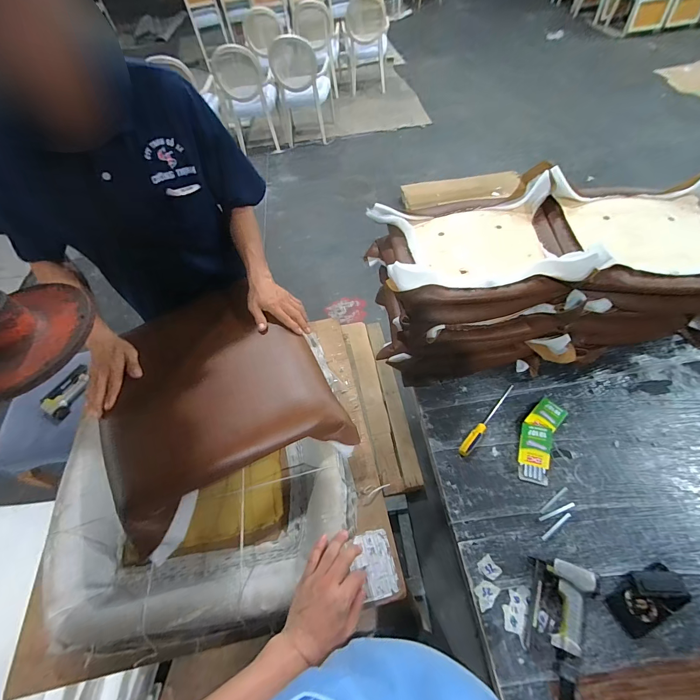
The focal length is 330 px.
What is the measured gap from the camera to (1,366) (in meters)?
0.311

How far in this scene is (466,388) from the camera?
1.051 m

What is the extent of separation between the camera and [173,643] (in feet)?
1.719

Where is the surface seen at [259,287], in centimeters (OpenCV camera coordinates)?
(-20.5, -14.2, 74.4)

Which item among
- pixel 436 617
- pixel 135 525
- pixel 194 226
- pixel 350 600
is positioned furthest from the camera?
pixel 436 617

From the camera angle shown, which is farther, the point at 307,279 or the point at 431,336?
the point at 307,279

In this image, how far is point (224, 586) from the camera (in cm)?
52.8

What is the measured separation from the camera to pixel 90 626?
20.52 inches

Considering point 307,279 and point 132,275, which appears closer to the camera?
point 132,275

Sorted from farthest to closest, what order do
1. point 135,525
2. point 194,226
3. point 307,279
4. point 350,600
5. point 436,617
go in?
1. point 307,279
2. point 436,617
3. point 194,226
4. point 135,525
5. point 350,600

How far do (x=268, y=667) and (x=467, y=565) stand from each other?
57.6cm

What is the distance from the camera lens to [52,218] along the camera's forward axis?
634mm

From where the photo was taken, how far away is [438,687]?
29.2 cm

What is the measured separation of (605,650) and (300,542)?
2.240ft

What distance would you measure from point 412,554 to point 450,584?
7.80 inches

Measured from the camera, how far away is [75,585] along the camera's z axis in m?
0.556

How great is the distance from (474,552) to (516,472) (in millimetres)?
237

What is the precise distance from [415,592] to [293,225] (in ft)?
7.975

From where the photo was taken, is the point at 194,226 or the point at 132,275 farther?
the point at 132,275

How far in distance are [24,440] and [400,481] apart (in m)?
1.472

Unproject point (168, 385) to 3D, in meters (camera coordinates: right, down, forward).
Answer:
(-0.370, 0.072, 0.674)

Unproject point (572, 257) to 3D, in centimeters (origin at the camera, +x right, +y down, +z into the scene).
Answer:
(53.2, -22.1, 78.8)

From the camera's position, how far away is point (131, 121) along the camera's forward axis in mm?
557
